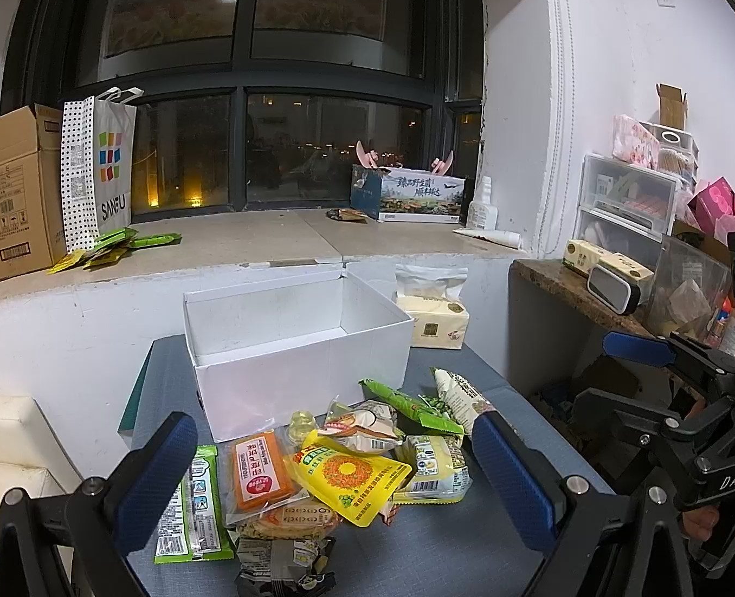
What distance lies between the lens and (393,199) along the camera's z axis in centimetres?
94.1

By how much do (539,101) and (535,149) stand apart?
143 mm

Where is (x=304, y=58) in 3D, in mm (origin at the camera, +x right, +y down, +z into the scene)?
(-184, -798, 881)

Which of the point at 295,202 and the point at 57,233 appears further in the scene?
the point at 295,202

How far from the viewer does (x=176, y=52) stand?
71.8 centimetres

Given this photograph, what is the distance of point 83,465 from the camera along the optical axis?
560 mm

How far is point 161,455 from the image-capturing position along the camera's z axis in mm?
74

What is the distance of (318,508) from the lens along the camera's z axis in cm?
25.4

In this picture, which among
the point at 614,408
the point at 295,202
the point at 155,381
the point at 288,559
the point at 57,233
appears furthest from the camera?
the point at 295,202

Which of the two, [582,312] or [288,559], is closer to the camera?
[288,559]

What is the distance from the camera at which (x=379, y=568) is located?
0.767 feet

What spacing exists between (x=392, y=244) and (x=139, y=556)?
722mm

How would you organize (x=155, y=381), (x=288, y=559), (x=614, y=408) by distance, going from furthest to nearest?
(x=155, y=381)
(x=288, y=559)
(x=614, y=408)

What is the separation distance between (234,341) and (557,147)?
0.892 m

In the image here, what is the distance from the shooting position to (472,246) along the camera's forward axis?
0.816m

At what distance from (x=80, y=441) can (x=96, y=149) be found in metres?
0.728

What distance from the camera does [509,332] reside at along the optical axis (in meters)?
0.925

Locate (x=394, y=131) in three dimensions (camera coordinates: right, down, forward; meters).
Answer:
(0.110, -0.609, 1.111)

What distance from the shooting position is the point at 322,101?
38.29 inches

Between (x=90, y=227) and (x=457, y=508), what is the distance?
0.912 meters

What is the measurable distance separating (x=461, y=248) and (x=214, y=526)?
0.739 m

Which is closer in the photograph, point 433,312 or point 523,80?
point 433,312

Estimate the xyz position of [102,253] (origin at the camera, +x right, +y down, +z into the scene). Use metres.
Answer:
(-0.531, -0.101, 0.516)
